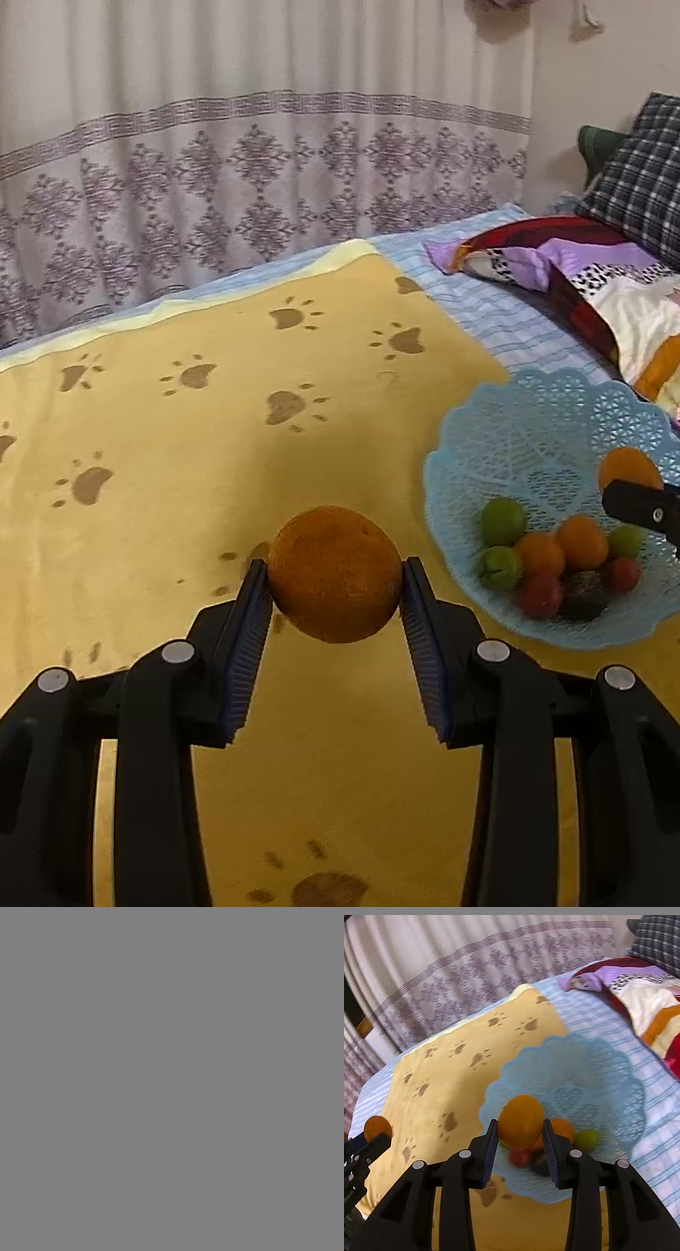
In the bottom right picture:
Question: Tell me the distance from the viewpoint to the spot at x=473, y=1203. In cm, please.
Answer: 17.6 centimetres

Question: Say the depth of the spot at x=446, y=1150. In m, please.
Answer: 0.259 metres

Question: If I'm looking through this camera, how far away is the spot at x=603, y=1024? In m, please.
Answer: 0.291 metres

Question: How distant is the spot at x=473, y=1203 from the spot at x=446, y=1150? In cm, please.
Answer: 11.6 centimetres

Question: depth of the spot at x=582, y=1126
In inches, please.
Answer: 7.4 inches

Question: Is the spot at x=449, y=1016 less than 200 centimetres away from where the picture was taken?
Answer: Yes

